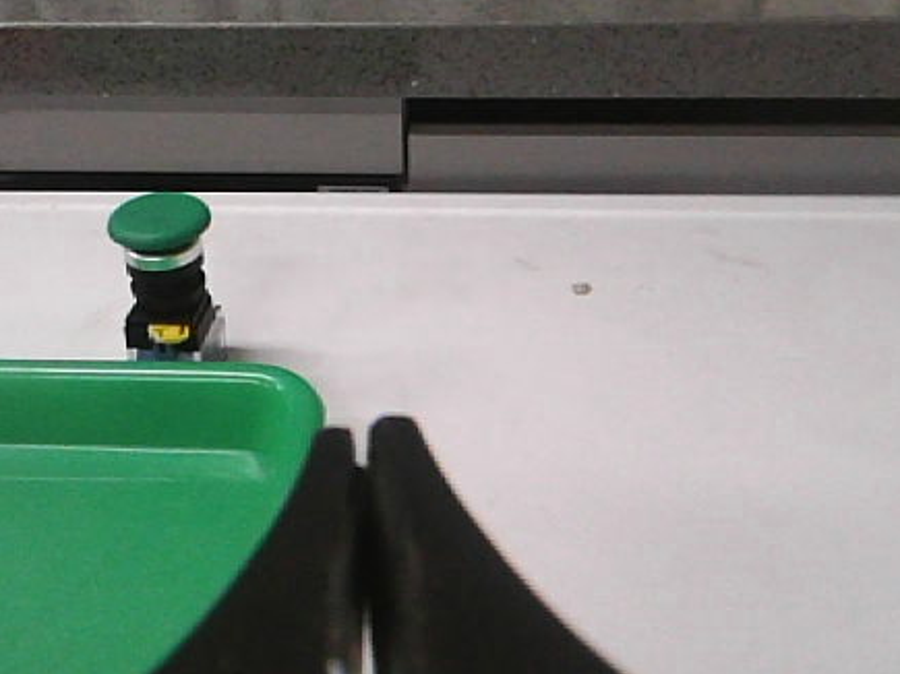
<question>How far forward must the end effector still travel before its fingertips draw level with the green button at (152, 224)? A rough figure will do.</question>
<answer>25 centimetres</answer>
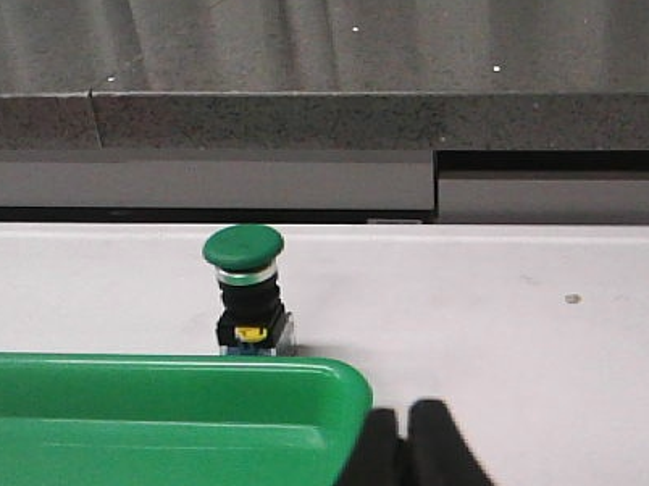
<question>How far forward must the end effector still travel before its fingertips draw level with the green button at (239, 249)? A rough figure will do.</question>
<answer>25 centimetres</answer>
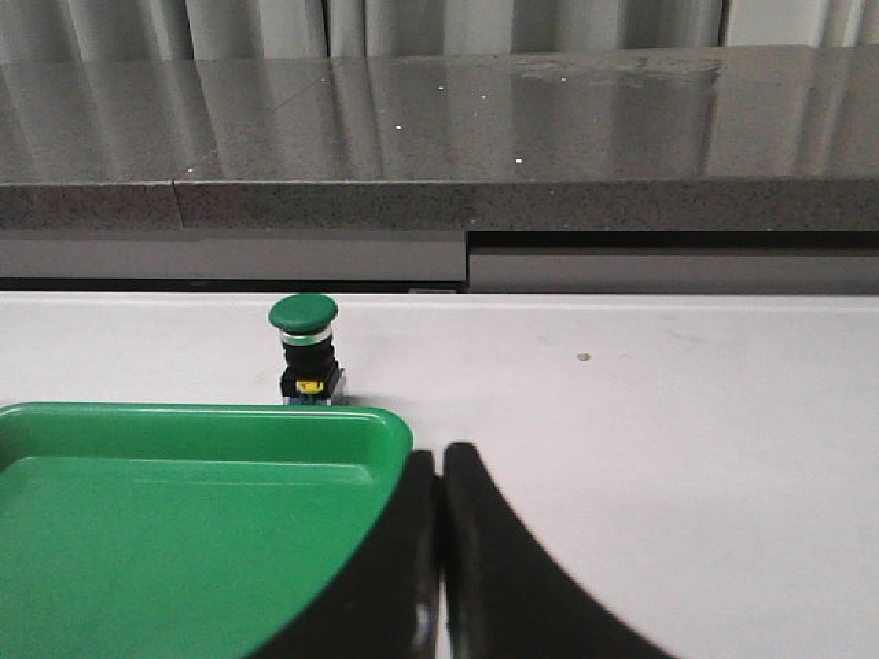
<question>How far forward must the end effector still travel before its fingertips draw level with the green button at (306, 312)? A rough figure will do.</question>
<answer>25 centimetres</answer>
